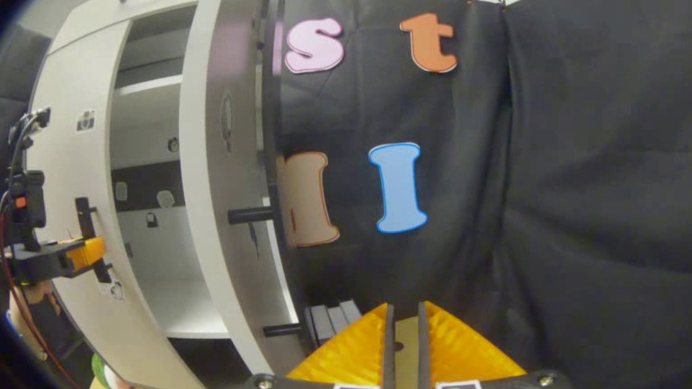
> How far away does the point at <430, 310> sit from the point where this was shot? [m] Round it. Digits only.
0.13
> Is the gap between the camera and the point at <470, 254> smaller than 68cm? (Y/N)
N
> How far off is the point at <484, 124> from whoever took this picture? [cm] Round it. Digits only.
74
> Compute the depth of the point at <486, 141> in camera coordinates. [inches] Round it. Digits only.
30
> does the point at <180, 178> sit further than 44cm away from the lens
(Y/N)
Y
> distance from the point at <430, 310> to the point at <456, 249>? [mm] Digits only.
788
